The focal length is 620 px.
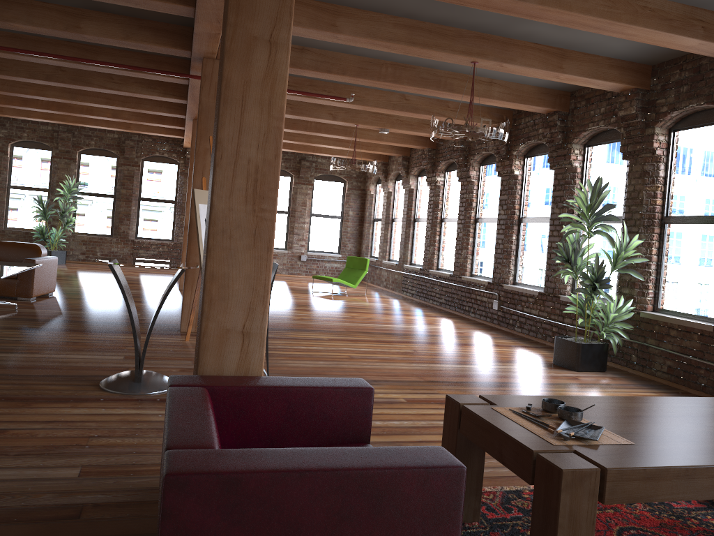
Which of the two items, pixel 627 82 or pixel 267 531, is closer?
pixel 267 531

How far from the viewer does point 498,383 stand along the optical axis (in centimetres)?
569

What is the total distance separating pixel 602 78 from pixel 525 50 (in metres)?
0.96

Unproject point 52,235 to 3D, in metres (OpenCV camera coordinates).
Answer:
(-7.17, -0.09, 14.55)

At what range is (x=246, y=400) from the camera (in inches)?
99.1

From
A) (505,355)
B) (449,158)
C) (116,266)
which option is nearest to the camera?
(116,266)

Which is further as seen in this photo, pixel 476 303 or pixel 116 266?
pixel 476 303

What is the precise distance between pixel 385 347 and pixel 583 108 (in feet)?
13.1

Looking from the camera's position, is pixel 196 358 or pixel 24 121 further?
pixel 24 121

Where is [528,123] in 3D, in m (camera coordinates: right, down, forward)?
(2.55, -1.71, 9.16)

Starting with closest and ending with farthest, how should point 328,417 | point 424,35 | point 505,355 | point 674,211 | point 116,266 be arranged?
1. point 328,417
2. point 116,266
3. point 424,35
4. point 674,211
5. point 505,355

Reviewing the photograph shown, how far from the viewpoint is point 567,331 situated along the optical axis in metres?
7.95

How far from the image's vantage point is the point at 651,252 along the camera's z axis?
22.2 ft

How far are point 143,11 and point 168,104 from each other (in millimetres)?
4662

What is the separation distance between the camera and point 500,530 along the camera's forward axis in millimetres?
2682

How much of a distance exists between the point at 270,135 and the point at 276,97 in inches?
6.8

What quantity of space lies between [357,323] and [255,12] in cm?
648

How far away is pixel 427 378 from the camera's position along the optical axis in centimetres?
564

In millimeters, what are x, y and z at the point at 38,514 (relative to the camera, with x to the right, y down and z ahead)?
(-1303, 1123, 2522)

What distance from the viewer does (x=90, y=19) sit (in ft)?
21.5

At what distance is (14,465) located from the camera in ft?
9.77

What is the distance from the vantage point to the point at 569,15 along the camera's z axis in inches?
192

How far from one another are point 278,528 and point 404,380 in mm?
3922
